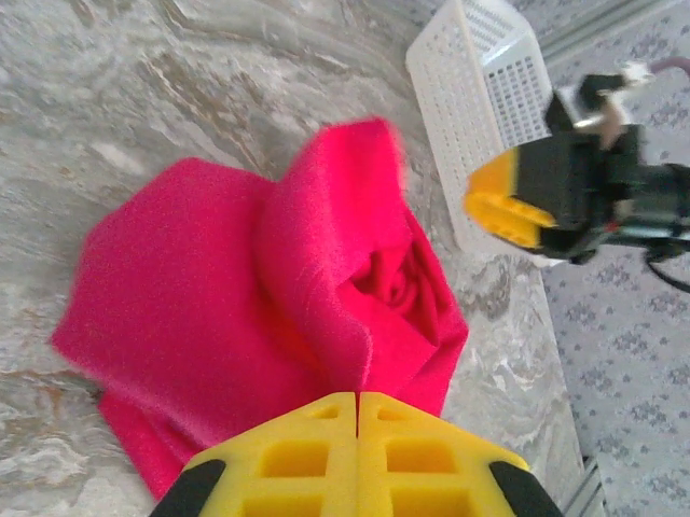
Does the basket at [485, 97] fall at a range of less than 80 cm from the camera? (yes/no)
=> Yes.
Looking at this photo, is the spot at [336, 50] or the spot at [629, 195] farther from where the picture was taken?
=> The spot at [336, 50].
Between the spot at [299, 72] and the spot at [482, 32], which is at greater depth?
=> The spot at [482, 32].
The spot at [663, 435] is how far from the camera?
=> Around 66.9 cm.
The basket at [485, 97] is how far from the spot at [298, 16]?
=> Around 21.2 cm.
